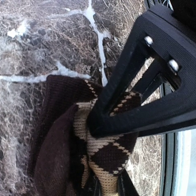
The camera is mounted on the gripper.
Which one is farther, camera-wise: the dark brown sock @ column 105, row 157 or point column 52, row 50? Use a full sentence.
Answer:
Seen from the camera, of the dark brown sock @ column 105, row 157 and point column 52, row 50 the further one is point column 52, row 50.
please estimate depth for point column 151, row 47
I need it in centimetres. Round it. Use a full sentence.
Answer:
The z-distance from the camera to point column 151, row 47 is 6 cm.
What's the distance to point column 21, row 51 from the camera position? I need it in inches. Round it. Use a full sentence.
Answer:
The distance between the lens and point column 21, row 51 is 3 in.
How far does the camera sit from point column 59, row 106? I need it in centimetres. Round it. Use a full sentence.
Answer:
Point column 59, row 106 appears at a camera distance of 9 cm.
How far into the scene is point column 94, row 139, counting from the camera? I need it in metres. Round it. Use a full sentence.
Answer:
The camera sees point column 94, row 139 at a depth of 0.08 m.
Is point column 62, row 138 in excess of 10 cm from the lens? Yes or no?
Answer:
no
